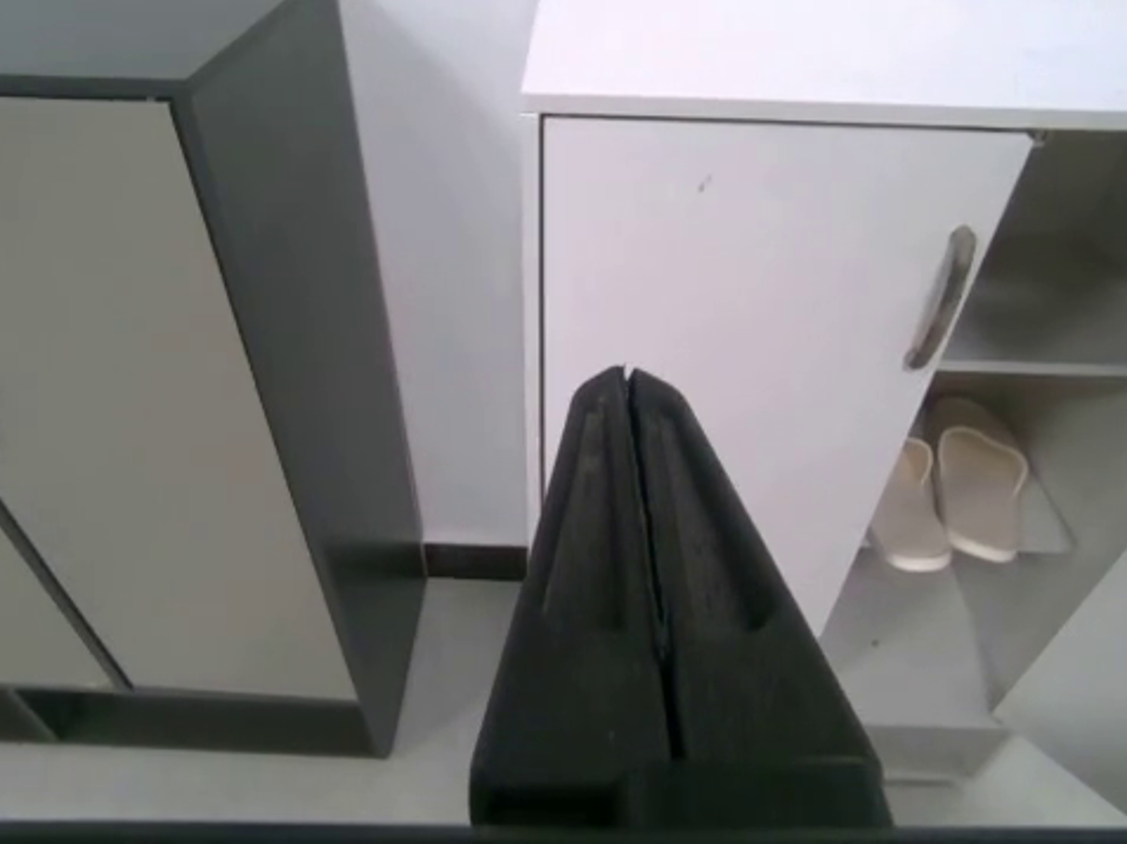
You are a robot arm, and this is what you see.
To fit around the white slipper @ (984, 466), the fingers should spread 4 inches.
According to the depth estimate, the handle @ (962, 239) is 16 inches from the camera.
